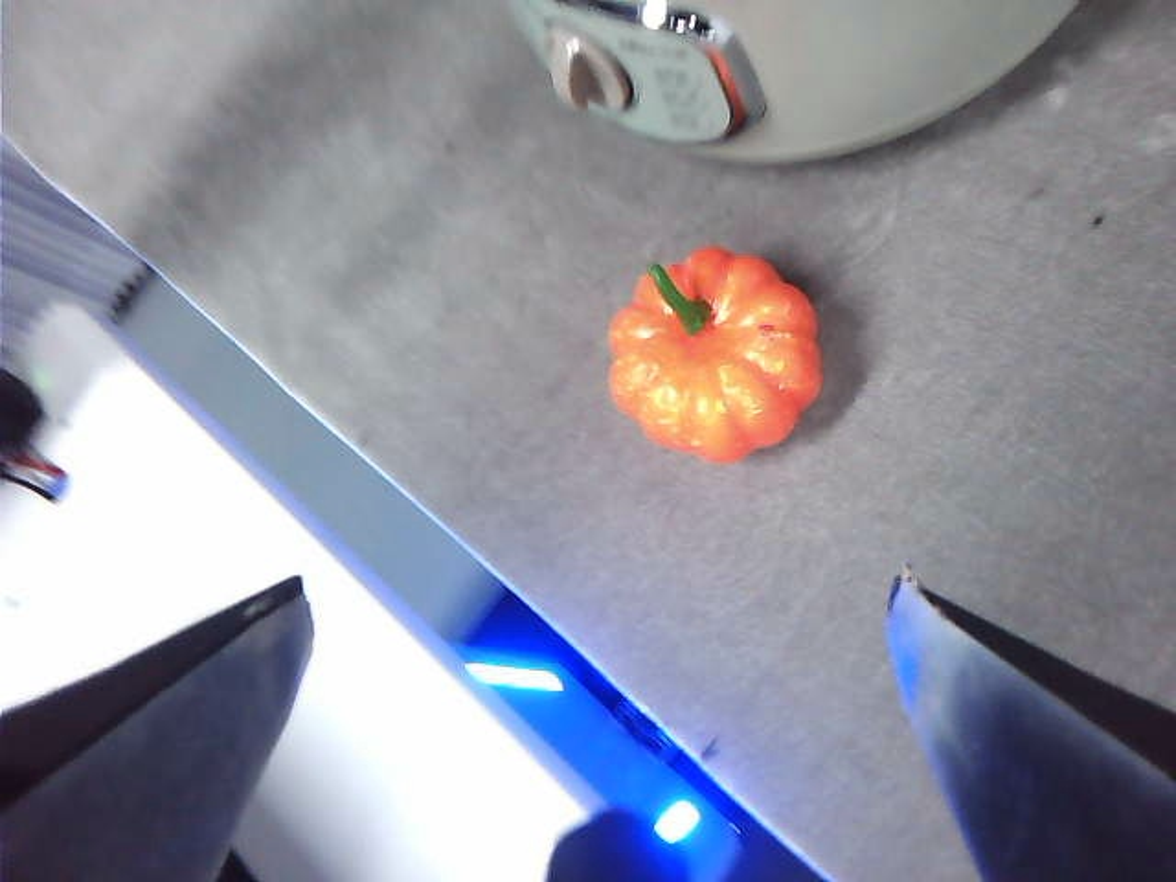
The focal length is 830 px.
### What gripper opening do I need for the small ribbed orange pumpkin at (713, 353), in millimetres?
about 80 mm

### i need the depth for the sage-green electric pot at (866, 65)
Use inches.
about 10.9 in

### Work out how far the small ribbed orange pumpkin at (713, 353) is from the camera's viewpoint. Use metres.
about 0.302 m

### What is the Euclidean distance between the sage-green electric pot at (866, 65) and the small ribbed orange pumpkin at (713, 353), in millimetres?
about 107 mm

